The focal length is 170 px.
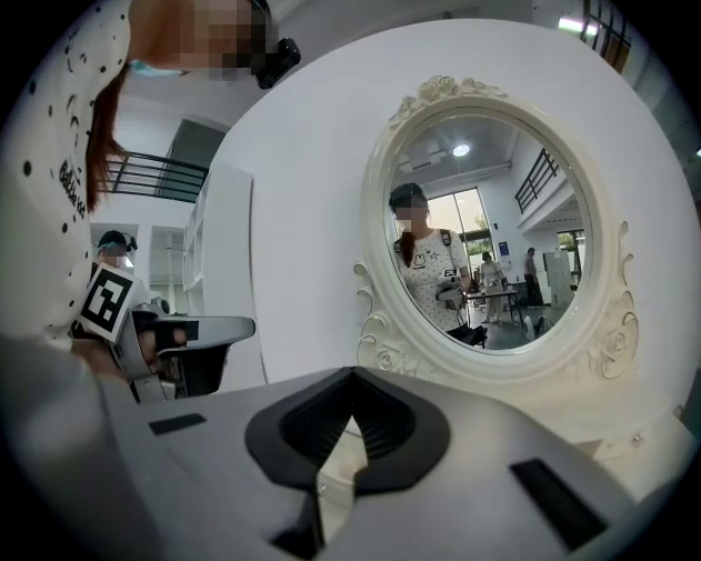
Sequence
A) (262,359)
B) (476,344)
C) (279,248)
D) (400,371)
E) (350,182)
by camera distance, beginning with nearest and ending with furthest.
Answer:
(476,344), (400,371), (350,182), (279,248), (262,359)

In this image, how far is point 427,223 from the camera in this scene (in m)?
0.349

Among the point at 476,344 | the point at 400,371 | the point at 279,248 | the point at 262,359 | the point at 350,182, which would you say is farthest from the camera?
the point at 262,359

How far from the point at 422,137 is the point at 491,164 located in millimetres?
176

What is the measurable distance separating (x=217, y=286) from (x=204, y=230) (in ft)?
0.913

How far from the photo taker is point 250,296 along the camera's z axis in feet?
2.681

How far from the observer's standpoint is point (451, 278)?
1.069 feet

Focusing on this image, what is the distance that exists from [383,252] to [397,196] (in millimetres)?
147

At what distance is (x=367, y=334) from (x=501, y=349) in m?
0.295

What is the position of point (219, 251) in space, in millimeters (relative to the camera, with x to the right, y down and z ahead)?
(-647, -145, 705)

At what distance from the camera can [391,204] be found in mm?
372

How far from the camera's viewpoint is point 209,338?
12.7cm

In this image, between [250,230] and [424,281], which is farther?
[250,230]

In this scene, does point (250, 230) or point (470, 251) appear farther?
point (250, 230)

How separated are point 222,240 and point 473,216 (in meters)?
1.004

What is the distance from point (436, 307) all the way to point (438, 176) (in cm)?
30.2

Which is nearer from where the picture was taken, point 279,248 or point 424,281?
point 424,281

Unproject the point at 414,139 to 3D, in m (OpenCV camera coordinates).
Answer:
(0.157, -0.347, 0.328)

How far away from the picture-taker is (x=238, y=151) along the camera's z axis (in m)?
1.075

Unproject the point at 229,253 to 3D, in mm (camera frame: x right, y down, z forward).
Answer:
(-617, -138, 747)

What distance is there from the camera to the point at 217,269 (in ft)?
2.260

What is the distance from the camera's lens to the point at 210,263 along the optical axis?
2.174ft

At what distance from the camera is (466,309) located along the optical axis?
1.003ft
